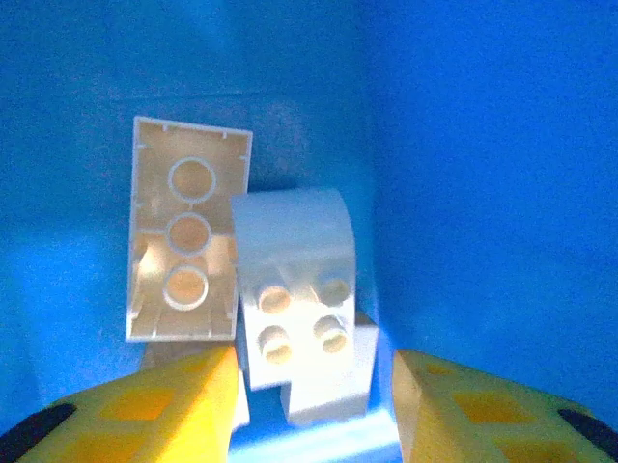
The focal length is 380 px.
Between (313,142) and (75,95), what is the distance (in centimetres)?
7.6

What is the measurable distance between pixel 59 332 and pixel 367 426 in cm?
13.2

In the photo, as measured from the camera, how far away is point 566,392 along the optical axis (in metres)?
0.079

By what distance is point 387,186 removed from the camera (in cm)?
13.6

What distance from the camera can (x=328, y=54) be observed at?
13.1 cm

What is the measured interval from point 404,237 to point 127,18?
0.112m

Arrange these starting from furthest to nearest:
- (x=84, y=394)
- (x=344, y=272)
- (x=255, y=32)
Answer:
(x=255, y=32) → (x=344, y=272) → (x=84, y=394)

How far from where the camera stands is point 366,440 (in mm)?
172

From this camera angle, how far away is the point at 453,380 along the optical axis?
72 mm

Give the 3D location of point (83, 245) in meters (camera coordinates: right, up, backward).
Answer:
(-0.074, -0.005, -0.122)

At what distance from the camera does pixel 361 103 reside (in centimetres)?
13.7

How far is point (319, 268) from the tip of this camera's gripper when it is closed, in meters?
0.025

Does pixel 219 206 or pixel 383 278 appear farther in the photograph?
pixel 383 278

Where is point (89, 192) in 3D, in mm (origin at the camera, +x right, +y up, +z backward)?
(-70, 12, -119)

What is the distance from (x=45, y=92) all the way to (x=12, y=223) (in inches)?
1.64

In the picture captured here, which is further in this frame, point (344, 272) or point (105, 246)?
point (105, 246)

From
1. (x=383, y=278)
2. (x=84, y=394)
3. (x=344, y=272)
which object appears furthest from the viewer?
(x=383, y=278)

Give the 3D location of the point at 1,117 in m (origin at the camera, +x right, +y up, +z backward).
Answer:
(-0.090, 0.033, -0.109)

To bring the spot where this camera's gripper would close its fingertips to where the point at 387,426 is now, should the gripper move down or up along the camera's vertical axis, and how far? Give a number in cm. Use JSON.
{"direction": "down", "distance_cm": 5.7}

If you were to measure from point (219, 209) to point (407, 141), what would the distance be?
64 millimetres

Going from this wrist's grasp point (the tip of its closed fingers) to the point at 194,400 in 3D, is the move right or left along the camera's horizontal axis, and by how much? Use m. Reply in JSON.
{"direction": "left", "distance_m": 0.021}

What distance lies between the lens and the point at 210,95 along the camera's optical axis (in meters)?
0.124

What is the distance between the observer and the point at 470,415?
0.206 ft

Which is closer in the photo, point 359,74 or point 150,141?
point 150,141

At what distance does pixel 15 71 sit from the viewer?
10.8cm

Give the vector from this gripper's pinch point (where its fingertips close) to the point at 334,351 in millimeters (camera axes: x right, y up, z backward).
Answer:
(6, -1, -15)

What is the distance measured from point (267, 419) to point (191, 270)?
0.081 meters
